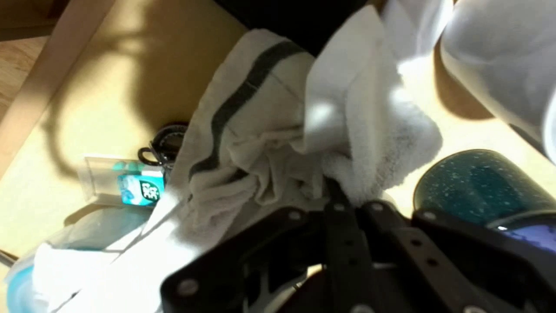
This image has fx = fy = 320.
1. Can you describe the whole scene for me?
A black gripper reaches in from the bottom toward a crumpled, off-white cloth with a dark stripe, lying on a pale yellowish surface. To the left are a small clear box with a teal Tic Tac label, a black looped object and a translucent bluish item. On the right are a dark green, speckled rounded object and a white container, with strong light and shadows across the surface.
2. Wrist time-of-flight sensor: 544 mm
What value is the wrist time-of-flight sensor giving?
The wrist time-of-flight sensor reads 544 mm.
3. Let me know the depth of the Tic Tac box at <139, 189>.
Approximately 0.290 m.
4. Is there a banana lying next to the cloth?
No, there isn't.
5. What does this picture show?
It shows a close-up of a black gripper over a crumpled whitish cloth with a dark stripe, with several small items around it on a pale surface.
